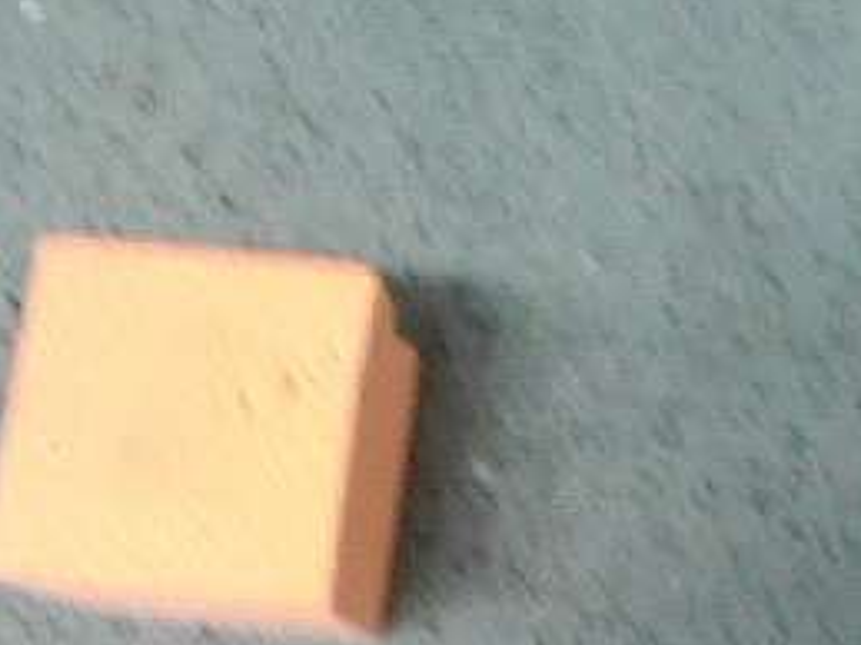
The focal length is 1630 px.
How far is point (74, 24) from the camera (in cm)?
35.5
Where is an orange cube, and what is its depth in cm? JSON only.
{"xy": [207, 400], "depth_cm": 27.2}
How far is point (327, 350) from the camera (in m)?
0.271
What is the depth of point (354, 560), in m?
0.283
